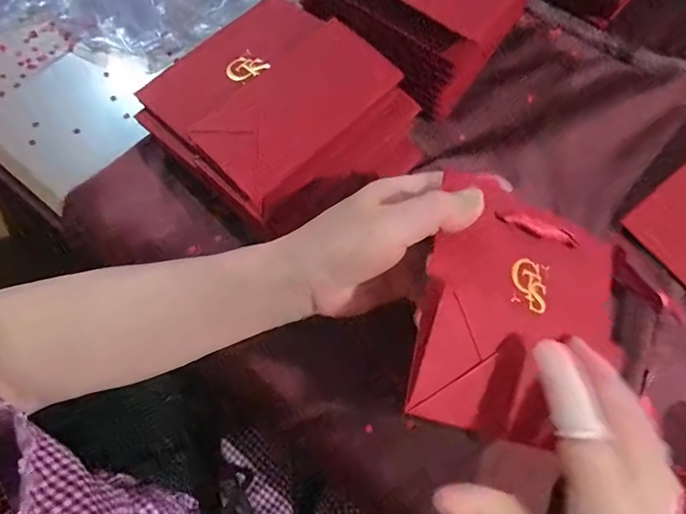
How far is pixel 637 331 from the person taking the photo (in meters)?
0.305

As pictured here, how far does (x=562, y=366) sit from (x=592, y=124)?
0.247m

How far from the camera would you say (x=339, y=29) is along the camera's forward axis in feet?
1.035

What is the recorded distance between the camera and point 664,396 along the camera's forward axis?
0.305m

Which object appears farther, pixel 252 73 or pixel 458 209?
pixel 252 73

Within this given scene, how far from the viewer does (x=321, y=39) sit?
31.4cm

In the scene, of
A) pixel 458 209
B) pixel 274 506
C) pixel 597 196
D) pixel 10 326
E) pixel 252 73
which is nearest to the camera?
pixel 458 209

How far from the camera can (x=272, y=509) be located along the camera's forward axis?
1.389ft

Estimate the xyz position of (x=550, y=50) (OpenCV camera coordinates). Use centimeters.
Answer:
(18.4, -18.3, 38.9)

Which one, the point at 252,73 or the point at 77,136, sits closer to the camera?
the point at 252,73

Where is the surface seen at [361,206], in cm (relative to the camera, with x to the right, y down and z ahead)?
(1.0, -2.8, 24.3)

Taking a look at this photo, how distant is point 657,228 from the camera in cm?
33.4

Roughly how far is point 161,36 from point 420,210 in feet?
0.939

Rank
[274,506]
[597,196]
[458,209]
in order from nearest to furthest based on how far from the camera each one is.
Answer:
[458,209] < [597,196] < [274,506]

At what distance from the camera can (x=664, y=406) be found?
0.304 meters

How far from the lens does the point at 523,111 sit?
37.2 centimetres

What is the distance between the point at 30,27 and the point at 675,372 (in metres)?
0.582

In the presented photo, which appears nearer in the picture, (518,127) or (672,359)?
(672,359)

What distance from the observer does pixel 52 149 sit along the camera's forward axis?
35.5cm

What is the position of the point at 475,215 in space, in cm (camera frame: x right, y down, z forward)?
(7.1, -2.2, 23.7)

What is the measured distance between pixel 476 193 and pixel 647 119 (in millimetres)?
235

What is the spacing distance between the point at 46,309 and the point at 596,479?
0.316 metres

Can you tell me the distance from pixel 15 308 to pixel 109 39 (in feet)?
0.778
